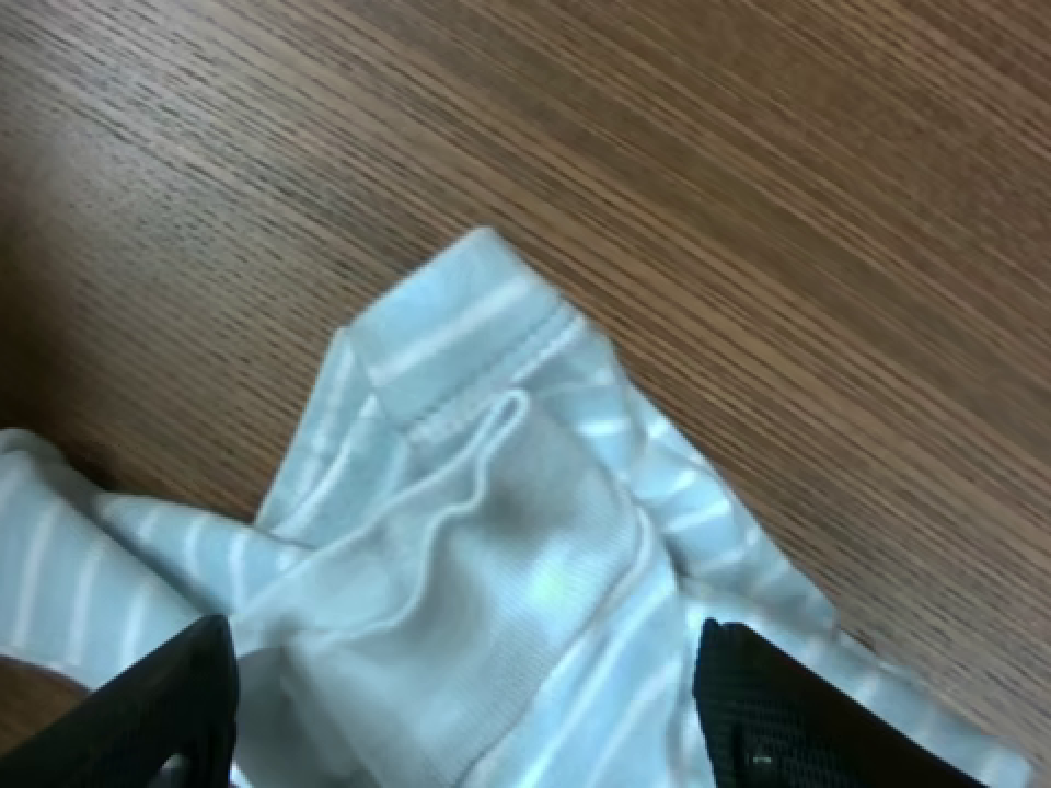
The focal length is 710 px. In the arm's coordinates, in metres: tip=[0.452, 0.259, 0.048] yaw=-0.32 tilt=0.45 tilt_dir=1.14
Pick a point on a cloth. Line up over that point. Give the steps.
Cloth: pixel (478, 572)
Spot straight below the gripper: (472, 579)
Error right in the picture ≈ 0.001 m
Error up in the picture ≈ 0.001 m
Picture right, in the arm's axes = (cos(yaw), sin(yaw)) = (cos(-0.32), sin(-0.32)) = (0.949, -0.315)
Picture up, in the arm's axes = (-sin(yaw), cos(yaw)) = (0.315, 0.949)
Move = error right × picture right + error up × picture up = 0.001 × (0.949, -0.315) + 0.001 × (0.315, 0.949) = (0.001, 0.001) m
New position = tip + move = (0.452, 0.259) + (0.001, 0.001) = (0.453, 0.260) m
Distance to move = √(0.001² + 0.001²) = 0.001 m
Lined up to begin with (within 0.02 m)? 0.001 < 0.02, so yes
